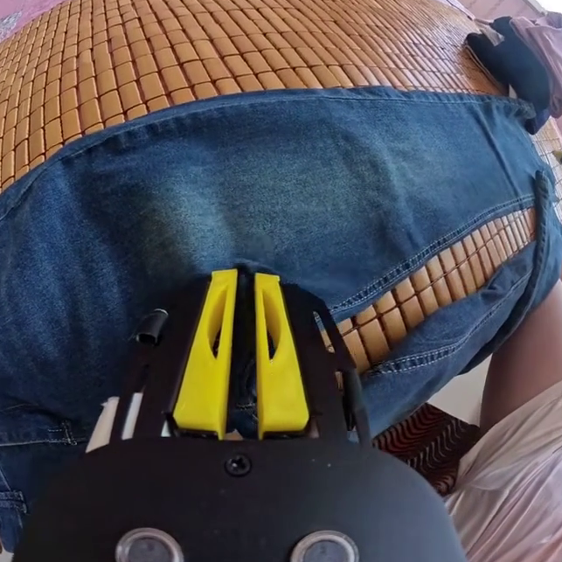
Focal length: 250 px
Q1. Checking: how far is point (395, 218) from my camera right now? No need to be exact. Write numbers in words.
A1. Twenty-three centimetres.

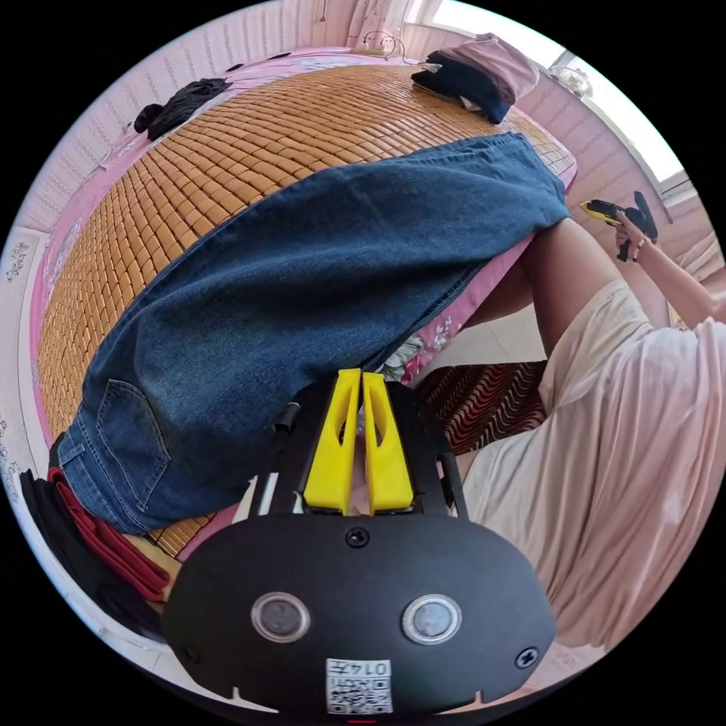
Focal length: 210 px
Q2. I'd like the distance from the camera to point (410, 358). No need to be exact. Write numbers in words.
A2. Twenty-five centimetres.

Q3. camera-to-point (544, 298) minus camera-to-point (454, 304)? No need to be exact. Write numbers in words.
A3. Five centimetres.

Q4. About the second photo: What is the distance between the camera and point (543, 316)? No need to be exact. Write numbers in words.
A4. Thirty-three centimetres.

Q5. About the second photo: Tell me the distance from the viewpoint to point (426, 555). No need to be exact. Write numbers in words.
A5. Four centimetres.

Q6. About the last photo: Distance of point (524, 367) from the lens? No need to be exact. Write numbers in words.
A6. Thirty-five centimetres.

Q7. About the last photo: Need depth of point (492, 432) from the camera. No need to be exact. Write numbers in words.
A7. Thirty-three centimetres.

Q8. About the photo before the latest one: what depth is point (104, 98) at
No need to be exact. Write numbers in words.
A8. Nineteen centimetres.

